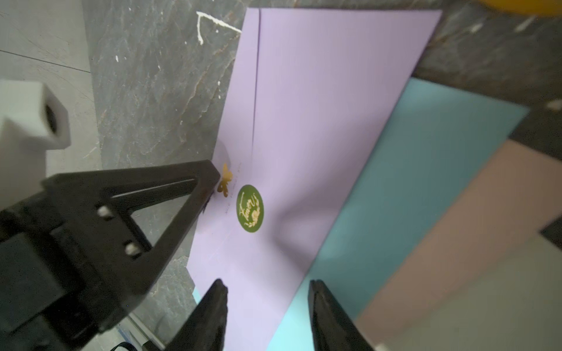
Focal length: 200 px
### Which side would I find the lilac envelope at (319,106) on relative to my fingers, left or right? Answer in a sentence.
The lilac envelope at (319,106) lies to the gripper's right.

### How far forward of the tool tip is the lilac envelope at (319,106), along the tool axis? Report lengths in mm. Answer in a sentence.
Looking down the gripper's axis, the fingertips are behind the lilac envelope at (319,106) by 45 millimetres.

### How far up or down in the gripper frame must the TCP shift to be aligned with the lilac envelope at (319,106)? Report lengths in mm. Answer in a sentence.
On the wrist cam picture, the lilac envelope at (319,106) is away from where the fingers aim, vertically, by 72 millimetres up.

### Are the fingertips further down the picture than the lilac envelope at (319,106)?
Yes.

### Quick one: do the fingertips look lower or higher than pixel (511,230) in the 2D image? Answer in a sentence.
In the 2D image, the fingertips appear lower than pixel (511,230).

